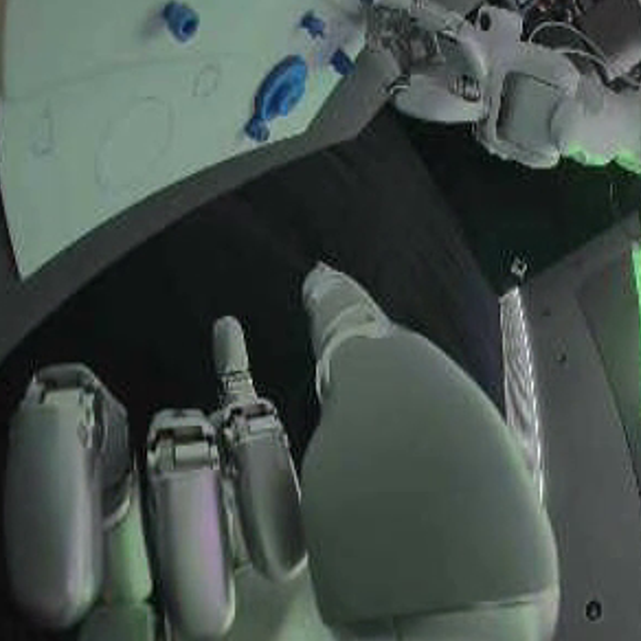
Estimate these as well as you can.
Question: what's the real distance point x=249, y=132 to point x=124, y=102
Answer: Just about 6.5 inches.

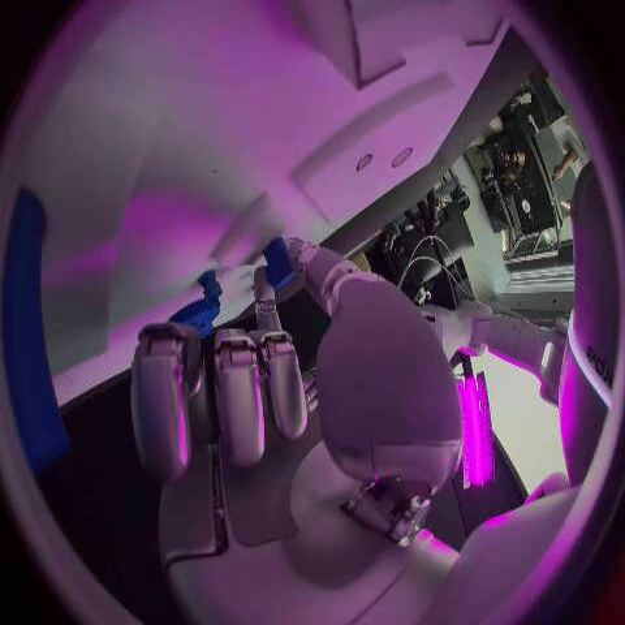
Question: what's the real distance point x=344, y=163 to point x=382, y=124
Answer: Just about 1.1 inches.

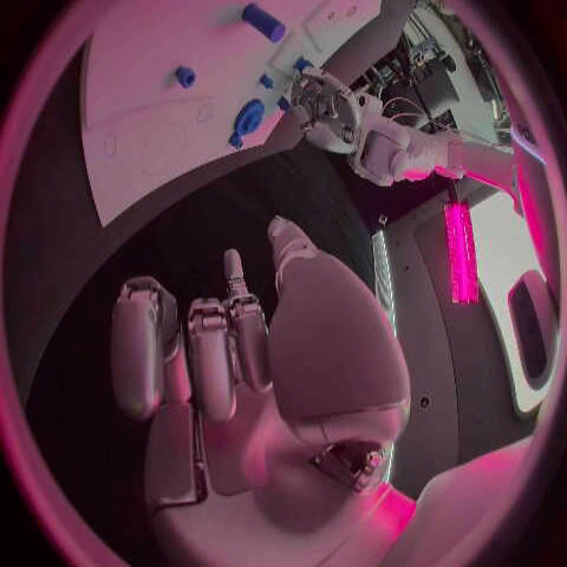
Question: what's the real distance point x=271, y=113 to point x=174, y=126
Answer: Just about 9.2 inches.

